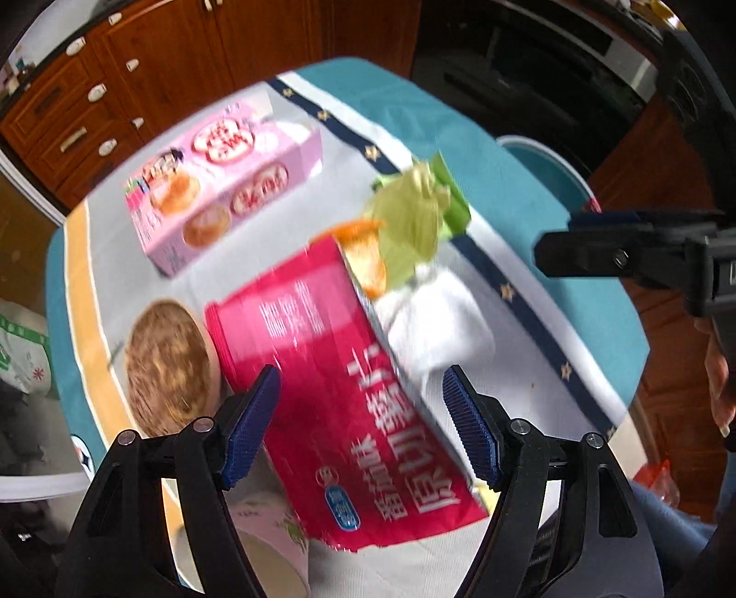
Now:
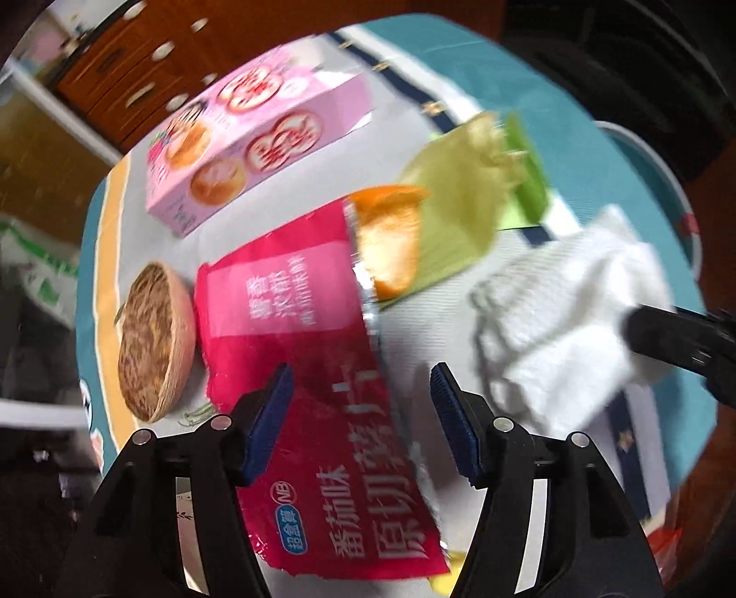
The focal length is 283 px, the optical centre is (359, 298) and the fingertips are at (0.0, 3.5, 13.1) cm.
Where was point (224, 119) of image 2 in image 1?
[208, 169]
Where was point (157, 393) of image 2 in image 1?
[179, 423]
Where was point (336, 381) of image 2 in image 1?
[350, 366]
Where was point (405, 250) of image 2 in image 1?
[373, 265]
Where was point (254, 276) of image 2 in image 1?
[265, 303]
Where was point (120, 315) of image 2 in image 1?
[116, 359]
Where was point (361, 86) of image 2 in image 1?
[318, 138]
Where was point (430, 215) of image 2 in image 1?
[385, 238]
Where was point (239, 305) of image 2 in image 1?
[257, 329]
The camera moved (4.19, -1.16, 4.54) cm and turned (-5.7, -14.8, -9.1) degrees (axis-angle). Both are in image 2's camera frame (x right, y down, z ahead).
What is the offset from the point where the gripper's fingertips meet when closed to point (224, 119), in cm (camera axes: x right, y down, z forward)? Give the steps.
Match in image 1: (208, 169)
Lens distortion: too large to triangulate
Depth ≈ 15.1 cm
Right of the camera ≈ -9.4 cm
Down from the camera ≈ -12.5 cm
Offset = (right, down, depth) − fingertips = (-9.4, -12.5, 15.1) − (0.0, 3.5, 13.1) = (-9.4, -16.0, 2.0) cm
Between the fingers? no
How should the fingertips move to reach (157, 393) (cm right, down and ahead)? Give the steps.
Match in image 1: (179, 423)
Lens distortion: too large to triangulate
Depth ≈ 14.8 cm
Right of the camera ≈ -13.8 cm
Down from the camera ≈ 6.4 cm
Offset = (right, down, depth) − fingertips = (-13.8, 6.4, 14.8) − (0.0, 3.5, 13.1) = (-13.8, 2.9, 1.7) cm
Between the fingers? no
